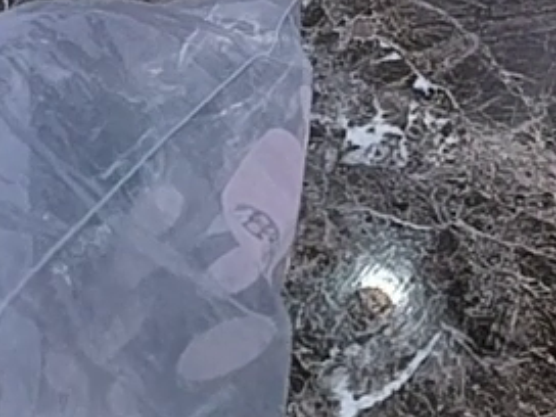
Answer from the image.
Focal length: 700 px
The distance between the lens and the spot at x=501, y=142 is 28.2 cm.
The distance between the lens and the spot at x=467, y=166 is 28.5 cm.
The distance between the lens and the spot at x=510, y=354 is 24.8 cm.
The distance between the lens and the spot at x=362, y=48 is 33.2 cm.
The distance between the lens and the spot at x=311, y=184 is 31.3 cm.
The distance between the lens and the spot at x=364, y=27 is 33.6 cm.
